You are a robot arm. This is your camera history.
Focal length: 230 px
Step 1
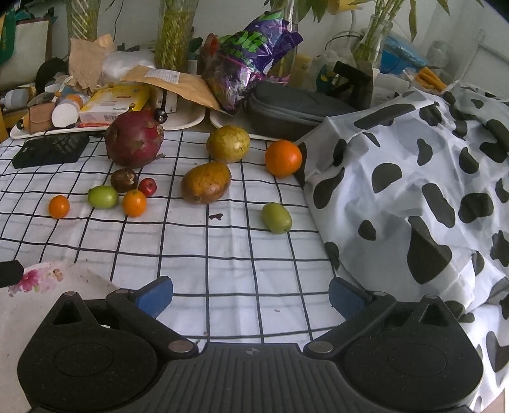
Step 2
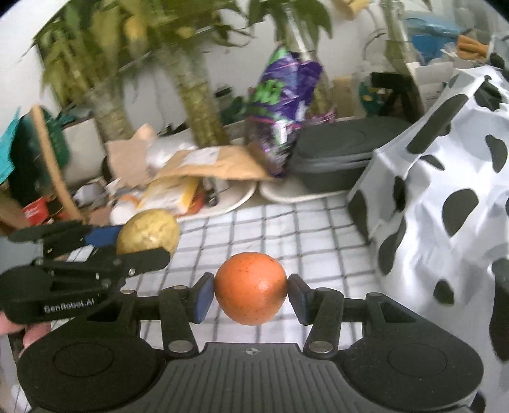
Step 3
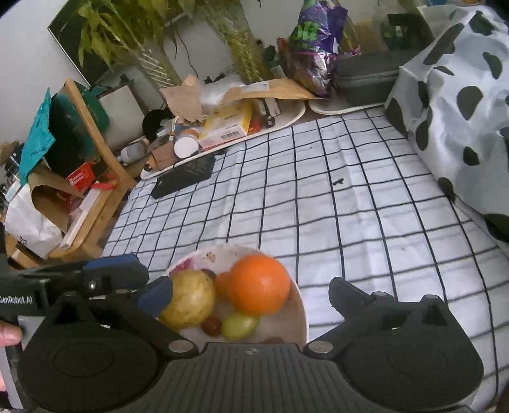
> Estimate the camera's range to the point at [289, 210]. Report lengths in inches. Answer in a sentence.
In this image, the depth of the point at [289, 210] is roughly 11.5 in.
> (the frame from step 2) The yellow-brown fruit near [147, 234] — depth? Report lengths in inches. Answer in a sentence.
The photo places the yellow-brown fruit near [147, 234] at a depth of 7.0 in.
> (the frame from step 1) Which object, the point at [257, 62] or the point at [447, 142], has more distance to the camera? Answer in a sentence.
Seen from the camera, of the point at [257, 62] and the point at [447, 142] the further one is the point at [257, 62].
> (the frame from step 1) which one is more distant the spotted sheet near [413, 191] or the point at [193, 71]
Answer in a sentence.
Looking at the spotted sheet near [413, 191] and the point at [193, 71], the one further back is the point at [193, 71].
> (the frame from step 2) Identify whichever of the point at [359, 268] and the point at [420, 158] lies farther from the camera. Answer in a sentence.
Between the point at [359, 268] and the point at [420, 158], the greater distance from the camera belongs to the point at [359, 268].
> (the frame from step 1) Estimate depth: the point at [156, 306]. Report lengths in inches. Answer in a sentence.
The distance between the lens and the point at [156, 306] is 4.0 in.
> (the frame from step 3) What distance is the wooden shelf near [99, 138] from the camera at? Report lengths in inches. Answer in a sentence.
Looking through the camera, the wooden shelf near [99, 138] is about 30.7 in away.
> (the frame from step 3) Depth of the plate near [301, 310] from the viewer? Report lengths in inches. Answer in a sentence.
The distance between the lens and the plate near [301, 310] is 7.0 in.
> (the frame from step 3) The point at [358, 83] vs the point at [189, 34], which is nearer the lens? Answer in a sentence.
In the depth comparison of the point at [358, 83] and the point at [189, 34], the closer one is the point at [358, 83].
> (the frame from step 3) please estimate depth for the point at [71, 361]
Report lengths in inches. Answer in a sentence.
Measured from the camera, the point at [71, 361] is 1.5 in away.
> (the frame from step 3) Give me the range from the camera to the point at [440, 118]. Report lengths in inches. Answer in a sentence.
The estimated depth of the point at [440, 118] from the camera is 7.8 in.
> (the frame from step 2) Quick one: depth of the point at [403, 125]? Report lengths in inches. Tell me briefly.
The point at [403, 125] sits 11.3 in from the camera.
